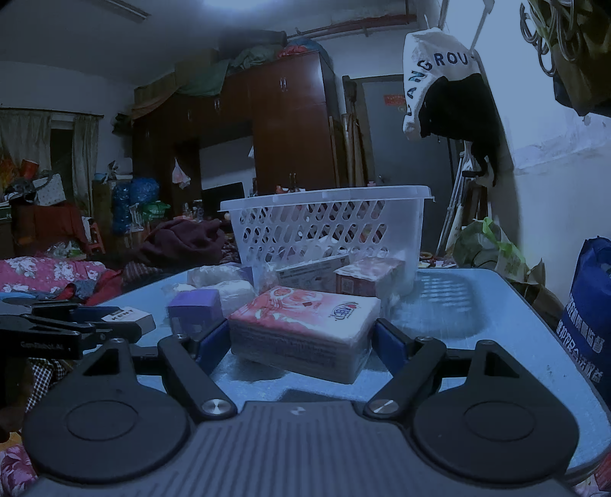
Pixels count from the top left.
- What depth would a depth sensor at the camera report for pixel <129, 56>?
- approx. 100.1 inches
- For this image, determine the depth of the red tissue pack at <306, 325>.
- approx. 4.6 inches
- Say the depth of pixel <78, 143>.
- approx. 106.1 inches
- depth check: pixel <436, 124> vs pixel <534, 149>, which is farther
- pixel <436, 124>
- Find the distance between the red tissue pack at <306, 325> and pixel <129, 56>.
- approx. 167.9 inches
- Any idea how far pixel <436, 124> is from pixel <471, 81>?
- approx. 13.3 inches
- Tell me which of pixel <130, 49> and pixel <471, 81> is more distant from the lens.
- pixel <130, 49>
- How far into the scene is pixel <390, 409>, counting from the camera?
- approx. 2.2 inches
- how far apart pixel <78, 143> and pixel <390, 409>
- approx. 168.5 inches
